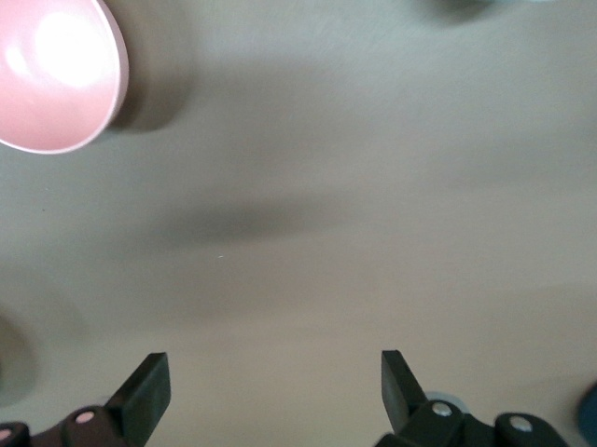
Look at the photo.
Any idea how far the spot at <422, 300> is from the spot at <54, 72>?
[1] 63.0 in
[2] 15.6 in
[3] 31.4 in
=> 2
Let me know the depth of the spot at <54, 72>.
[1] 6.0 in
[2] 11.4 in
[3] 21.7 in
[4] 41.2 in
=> 2
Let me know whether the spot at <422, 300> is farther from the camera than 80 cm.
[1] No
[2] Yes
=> 1
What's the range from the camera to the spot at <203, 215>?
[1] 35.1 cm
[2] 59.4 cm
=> 1
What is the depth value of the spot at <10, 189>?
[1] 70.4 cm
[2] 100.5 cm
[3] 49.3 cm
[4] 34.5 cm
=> 4
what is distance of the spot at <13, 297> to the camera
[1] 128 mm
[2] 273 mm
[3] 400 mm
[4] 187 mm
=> 3
